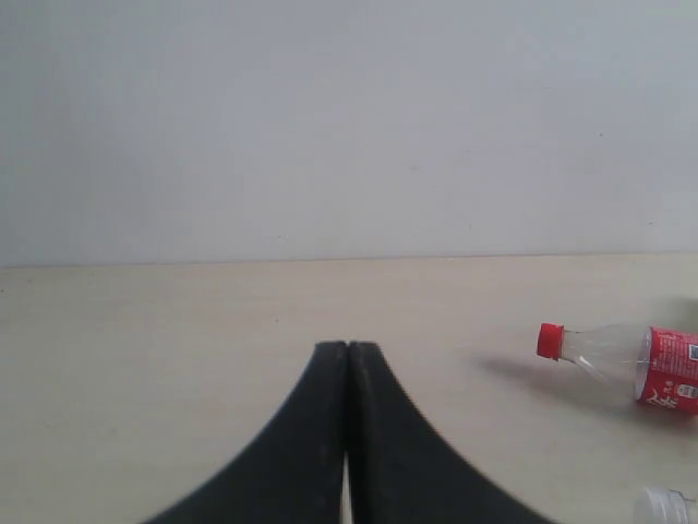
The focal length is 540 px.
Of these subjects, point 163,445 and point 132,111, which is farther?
point 132,111

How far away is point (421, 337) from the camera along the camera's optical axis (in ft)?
1.781

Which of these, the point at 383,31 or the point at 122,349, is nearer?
the point at 122,349

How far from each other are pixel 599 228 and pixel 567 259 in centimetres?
6.3

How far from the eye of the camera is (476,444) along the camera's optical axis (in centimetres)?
40.9

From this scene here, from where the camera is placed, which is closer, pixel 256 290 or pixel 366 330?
pixel 366 330

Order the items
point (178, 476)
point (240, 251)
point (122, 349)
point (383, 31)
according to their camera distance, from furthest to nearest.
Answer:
point (240, 251), point (383, 31), point (122, 349), point (178, 476)

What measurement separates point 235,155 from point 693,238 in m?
0.631

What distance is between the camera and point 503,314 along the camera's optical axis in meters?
0.584

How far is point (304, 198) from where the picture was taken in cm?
67.7

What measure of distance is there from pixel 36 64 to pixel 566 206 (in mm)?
655

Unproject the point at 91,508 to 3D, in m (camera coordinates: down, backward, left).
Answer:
(0.176, -0.353, 0.167)

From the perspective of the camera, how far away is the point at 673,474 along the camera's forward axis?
0.383 metres

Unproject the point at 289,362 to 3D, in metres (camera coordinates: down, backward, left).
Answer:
(0.117, -0.502, 0.054)

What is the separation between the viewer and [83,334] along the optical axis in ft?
1.789

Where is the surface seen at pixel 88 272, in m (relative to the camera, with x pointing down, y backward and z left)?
(0.043, -0.678, 0.324)

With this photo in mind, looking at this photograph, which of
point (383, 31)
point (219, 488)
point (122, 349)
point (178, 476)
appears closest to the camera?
point (219, 488)

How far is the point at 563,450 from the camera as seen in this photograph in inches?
15.94

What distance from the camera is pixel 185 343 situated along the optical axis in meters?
0.532

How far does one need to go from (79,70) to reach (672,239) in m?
0.780

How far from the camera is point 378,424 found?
8.2cm

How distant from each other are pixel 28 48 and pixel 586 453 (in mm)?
653

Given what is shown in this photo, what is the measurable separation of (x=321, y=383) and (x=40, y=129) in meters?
0.639
